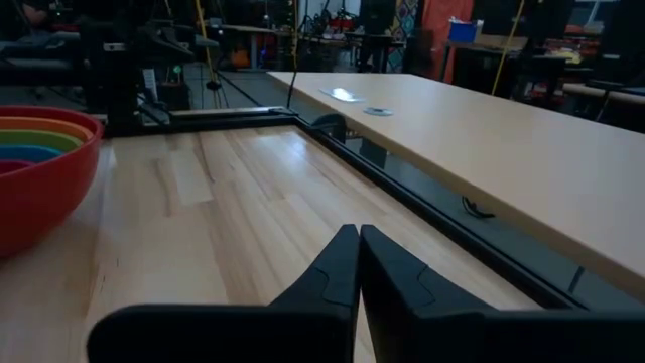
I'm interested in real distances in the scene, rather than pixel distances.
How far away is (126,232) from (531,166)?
24.33 inches

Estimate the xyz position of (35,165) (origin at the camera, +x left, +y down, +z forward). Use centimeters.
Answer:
(24.2, -1.4, 27.2)

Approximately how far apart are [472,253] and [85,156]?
0.432m

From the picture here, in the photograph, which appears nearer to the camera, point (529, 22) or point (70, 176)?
point (70, 176)

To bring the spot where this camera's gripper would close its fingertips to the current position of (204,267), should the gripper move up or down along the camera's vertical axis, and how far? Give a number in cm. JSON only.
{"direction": "down", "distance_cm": 6.8}

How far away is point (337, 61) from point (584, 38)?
2.663m

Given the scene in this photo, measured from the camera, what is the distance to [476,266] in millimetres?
365

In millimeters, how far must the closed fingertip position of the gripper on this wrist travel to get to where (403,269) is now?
37

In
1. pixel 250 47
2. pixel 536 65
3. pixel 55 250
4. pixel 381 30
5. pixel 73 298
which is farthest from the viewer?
pixel 250 47

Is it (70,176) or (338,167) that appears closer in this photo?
(70,176)

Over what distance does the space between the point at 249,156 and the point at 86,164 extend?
298 mm

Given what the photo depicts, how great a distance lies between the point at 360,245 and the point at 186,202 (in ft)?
1.323

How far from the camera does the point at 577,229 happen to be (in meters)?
0.384

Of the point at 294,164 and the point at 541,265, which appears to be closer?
the point at 541,265

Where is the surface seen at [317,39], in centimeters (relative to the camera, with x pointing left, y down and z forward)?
(8.2, -191.1, 436.2)

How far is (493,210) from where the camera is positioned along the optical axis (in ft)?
1.490

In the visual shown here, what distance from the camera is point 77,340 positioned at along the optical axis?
0.822 ft

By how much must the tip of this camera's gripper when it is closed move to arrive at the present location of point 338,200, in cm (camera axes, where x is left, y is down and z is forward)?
(-1.0, 0.6, 37.1)

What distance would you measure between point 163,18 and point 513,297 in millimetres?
650

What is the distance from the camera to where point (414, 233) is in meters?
0.416

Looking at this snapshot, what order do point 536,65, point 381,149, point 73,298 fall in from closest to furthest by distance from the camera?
1. point 73,298
2. point 381,149
3. point 536,65

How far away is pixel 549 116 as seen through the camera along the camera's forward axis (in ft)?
3.086

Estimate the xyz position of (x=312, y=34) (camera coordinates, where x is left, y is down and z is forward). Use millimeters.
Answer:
(150, -1997, 4402)

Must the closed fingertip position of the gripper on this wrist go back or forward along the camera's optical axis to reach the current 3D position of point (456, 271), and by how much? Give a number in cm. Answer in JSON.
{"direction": "forward", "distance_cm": 24.6}

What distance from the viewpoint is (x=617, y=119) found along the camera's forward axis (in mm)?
2016

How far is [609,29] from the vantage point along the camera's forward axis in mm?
2032

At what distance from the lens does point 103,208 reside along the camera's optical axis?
1.359 ft
